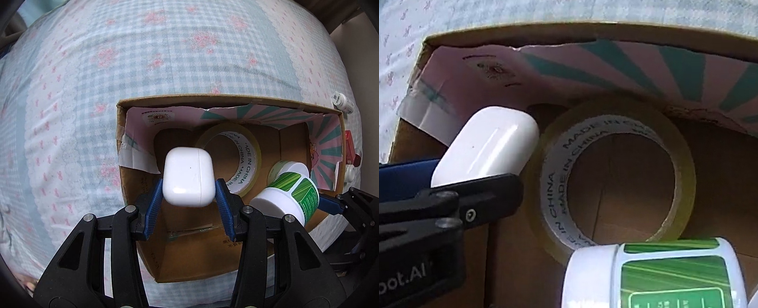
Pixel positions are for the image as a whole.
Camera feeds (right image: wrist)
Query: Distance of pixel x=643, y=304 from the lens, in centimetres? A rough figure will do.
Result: roughly 9 centimetres
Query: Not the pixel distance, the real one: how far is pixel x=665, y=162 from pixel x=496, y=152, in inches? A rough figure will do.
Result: roughly 4 inches
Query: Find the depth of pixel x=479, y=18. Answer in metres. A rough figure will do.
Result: roughly 0.31 metres
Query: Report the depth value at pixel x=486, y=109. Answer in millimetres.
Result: roughly 175 millimetres
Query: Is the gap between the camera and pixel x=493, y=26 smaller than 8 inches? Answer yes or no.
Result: yes
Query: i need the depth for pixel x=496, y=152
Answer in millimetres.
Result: roughly 157 millimetres
